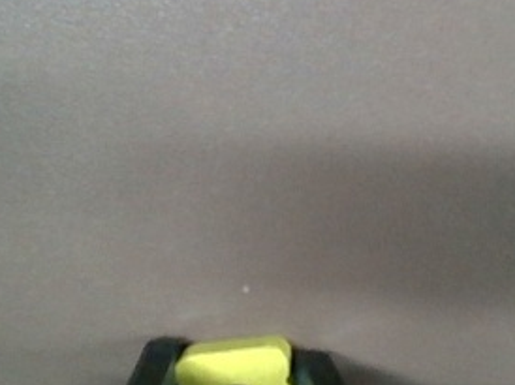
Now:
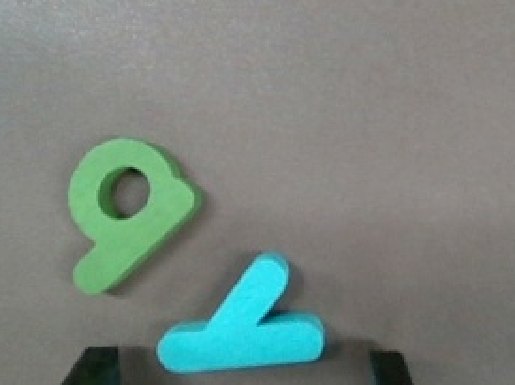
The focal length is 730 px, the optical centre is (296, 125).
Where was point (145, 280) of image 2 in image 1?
out of view
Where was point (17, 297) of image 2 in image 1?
out of view
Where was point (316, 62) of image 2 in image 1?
out of view
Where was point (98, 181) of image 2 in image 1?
out of view
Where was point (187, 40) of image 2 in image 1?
out of view
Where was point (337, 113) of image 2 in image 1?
out of view
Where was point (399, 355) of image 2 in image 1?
on the gripper
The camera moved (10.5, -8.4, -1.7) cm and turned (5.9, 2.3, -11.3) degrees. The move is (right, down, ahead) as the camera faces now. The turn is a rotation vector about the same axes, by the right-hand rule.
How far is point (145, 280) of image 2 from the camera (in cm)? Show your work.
Match in image 1: out of view, so can't triangulate
Depth ≈ 16.2 cm
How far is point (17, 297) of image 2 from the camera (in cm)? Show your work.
Match in image 1: out of view, so can't triangulate
Depth ≈ 16.4 cm
